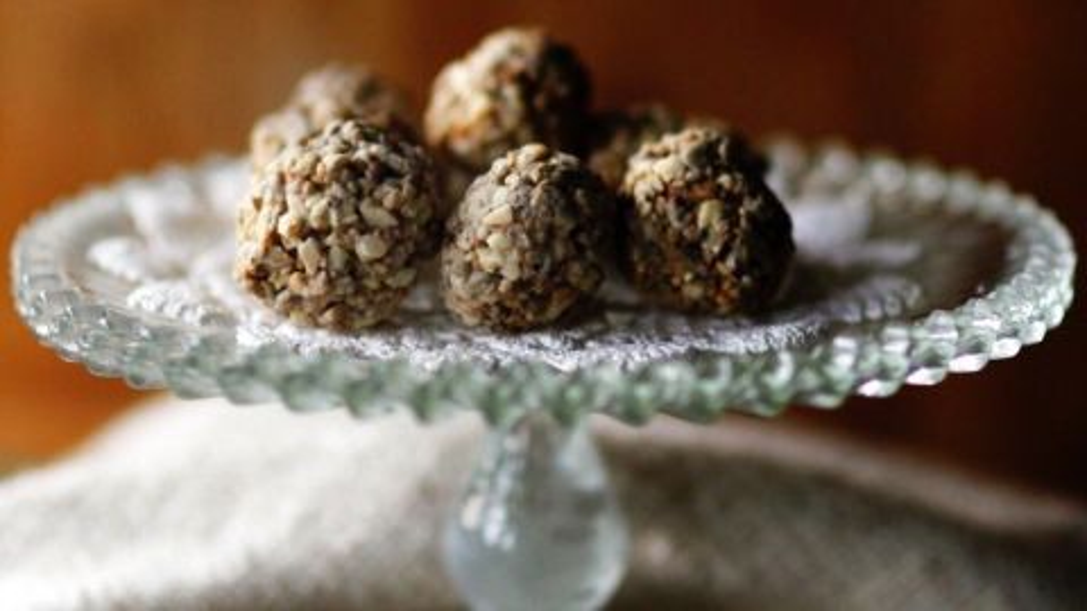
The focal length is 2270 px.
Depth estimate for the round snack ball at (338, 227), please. approximately 41.2 cm
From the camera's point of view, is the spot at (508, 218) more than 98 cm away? no
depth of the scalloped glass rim approximately 37.9 cm
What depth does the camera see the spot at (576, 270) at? approximately 41.6 cm
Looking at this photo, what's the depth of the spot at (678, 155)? approximately 43.4 cm
